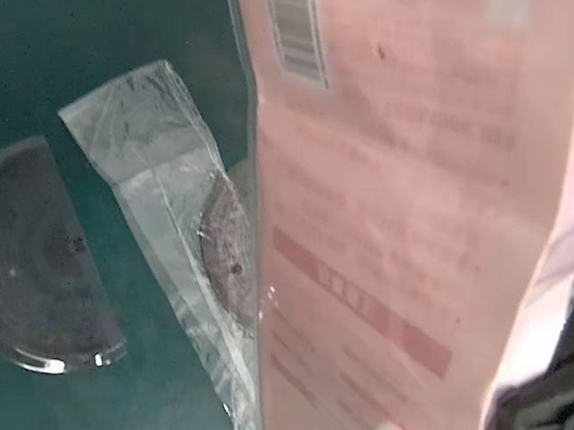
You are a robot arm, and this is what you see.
Q1. Tell me the distance between the camera and the point at (536,343). In cm, please. No need to be exact. Spell it out.
A1. Twelve centimetres.

Q2. What distance separates the point at (45,267) from the camera, in cm? No need to be exact. Spell it out.
A2. Twenty-five centimetres.

Q3. Please identify which of the point at (0,294) and the point at (304,177) is nearest the camera.
A3. The point at (304,177).

Q4. Which is closest to the camera between the point at (81,119) and the point at (381,235)?
A4. The point at (381,235).

Q5. Is the point at (316,146) out past 6 centimetres from the camera?
A5. Yes.

